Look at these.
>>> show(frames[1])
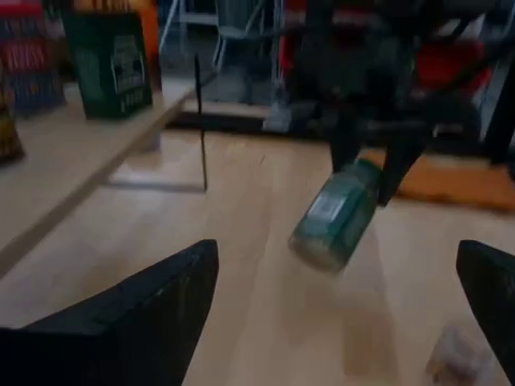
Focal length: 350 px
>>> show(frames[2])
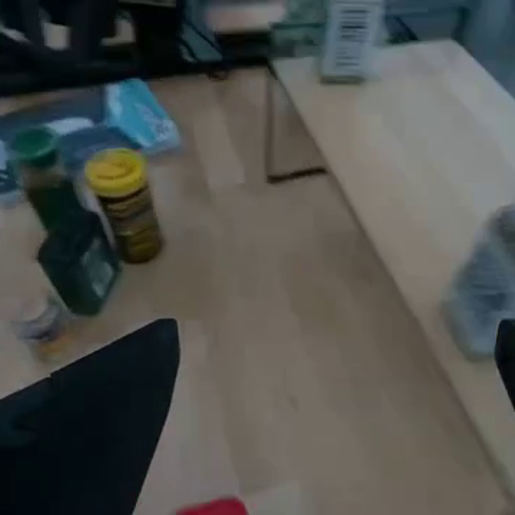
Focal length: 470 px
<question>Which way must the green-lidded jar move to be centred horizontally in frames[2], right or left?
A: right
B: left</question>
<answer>A</answer>
